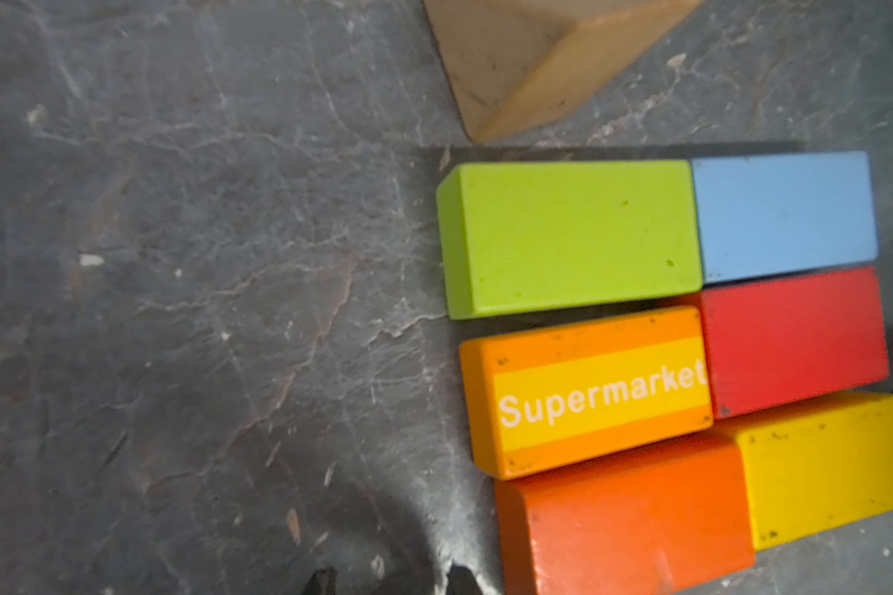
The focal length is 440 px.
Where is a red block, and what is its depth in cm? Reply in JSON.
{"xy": [793, 335], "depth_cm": 11.3}
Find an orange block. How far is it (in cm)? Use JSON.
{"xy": [629, 527], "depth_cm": 9.9}
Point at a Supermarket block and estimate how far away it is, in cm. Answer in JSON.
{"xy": [581, 391], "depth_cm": 9.8}
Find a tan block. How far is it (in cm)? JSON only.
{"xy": [533, 36], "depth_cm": 7.9}
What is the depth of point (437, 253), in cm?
10.6
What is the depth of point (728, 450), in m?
0.11
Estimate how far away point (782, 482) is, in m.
0.11
